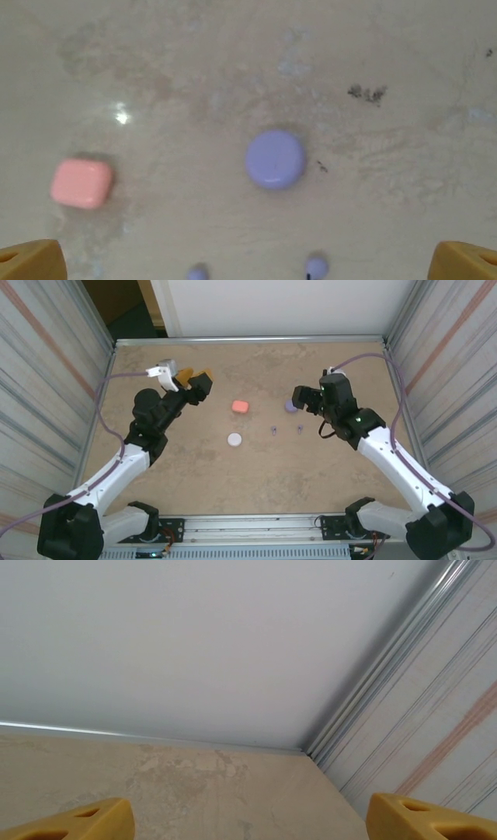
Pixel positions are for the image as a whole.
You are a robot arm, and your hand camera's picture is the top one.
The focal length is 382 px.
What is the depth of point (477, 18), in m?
0.32
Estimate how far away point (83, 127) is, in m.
0.40
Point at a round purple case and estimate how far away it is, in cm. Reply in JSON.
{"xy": [275, 159], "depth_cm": 30.6}
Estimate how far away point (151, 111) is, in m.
0.39
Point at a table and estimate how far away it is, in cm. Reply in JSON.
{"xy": [372, 35], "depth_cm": 34.6}
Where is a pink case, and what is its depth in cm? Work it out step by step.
Position in the image: (83, 182)
Opposite edges: (78, 206), (86, 159)
Apparent span = √((86 − 78)² + (206 − 159)²) = 48 px
Real span ≈ 4.4 cm
Distance = focal length × real span ÷ apparent span = 382 × 4.4 ÷ 48 = 35.0 cm
